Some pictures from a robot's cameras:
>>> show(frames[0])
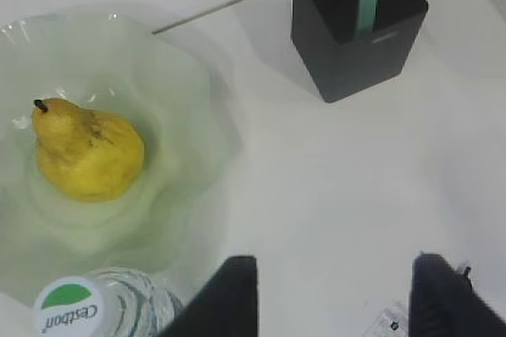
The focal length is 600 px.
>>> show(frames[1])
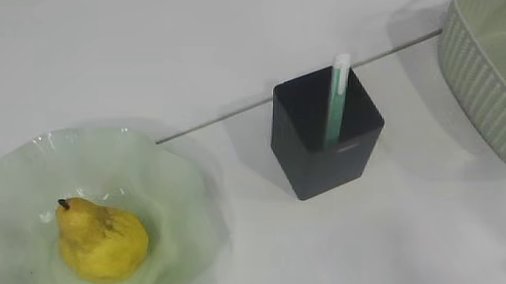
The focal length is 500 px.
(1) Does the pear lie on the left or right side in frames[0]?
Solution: left
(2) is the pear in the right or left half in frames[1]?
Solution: left
